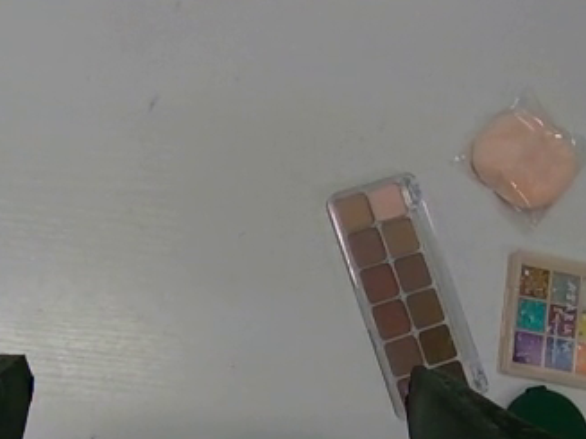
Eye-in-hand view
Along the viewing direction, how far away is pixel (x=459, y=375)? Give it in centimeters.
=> Around 38.8 centimeters.
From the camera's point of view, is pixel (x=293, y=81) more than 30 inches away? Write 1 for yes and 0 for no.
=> 0
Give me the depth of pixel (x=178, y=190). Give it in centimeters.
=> Looks like 38.3 centimeters.
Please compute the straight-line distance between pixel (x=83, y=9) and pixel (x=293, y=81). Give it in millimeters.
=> Somewhere around 123 millimeters.
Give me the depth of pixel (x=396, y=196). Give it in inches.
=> 16.1 inches.
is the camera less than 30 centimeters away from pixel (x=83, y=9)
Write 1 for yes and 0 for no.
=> 0
